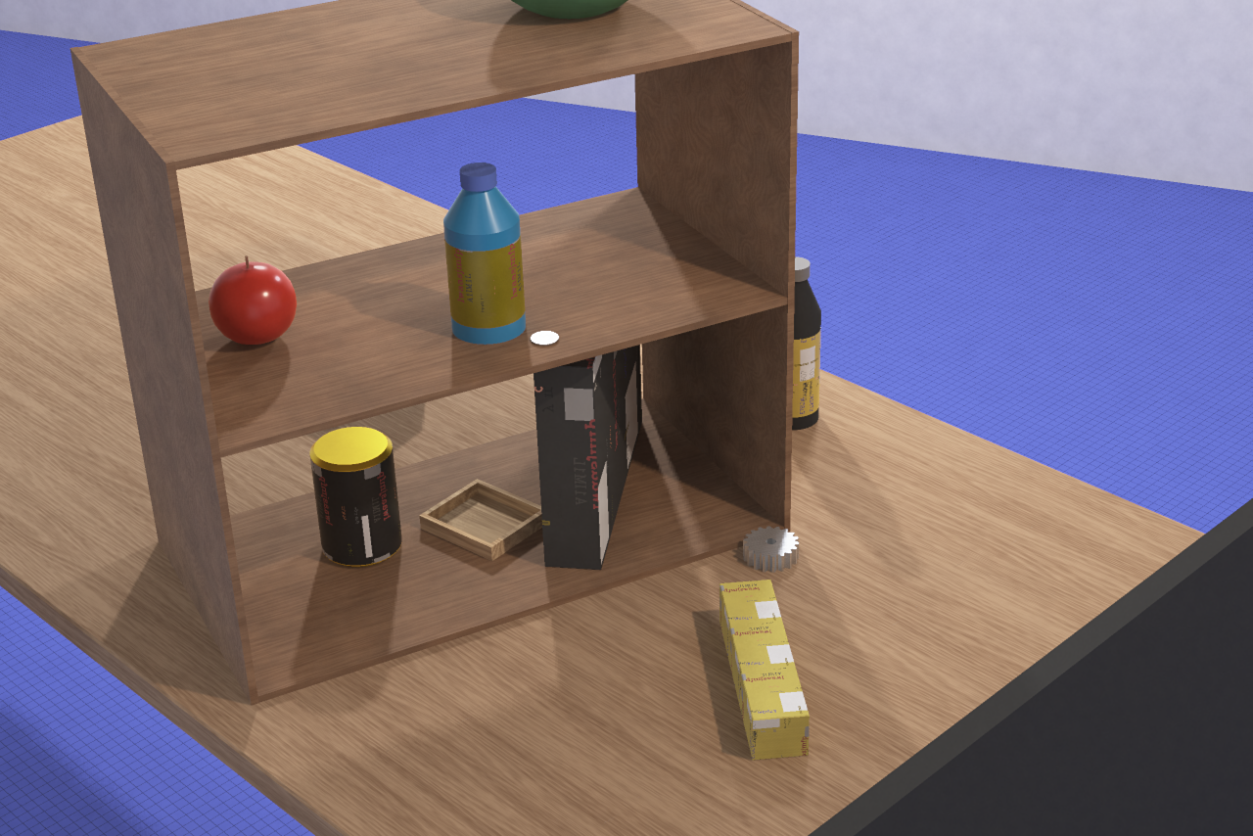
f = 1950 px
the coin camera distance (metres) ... 1.6
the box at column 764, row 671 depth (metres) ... 1.6
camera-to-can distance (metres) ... 1.7
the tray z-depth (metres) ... 1.8
